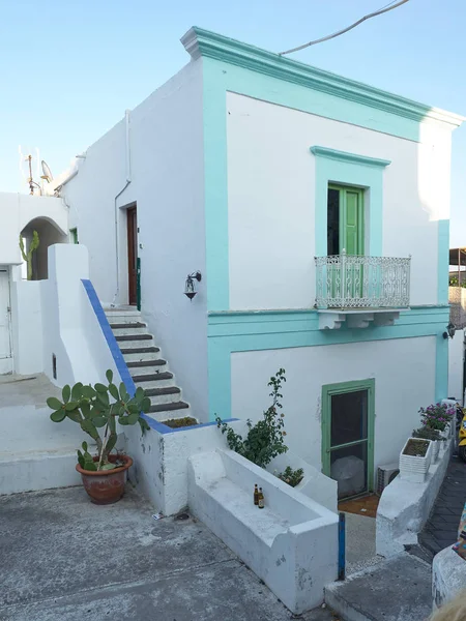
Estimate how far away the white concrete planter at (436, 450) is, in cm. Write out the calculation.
Endpoints: (435, 440), (434, 463)
Real size ≈ 33.6 cm
Apparent size = √((435 - 434)² + (463 - 440)²) = 23 px
Focal length ≈ 480 px
Depth = focal length · real size / apparent size = 480 · 33.6 / 23 = 701.2 cm
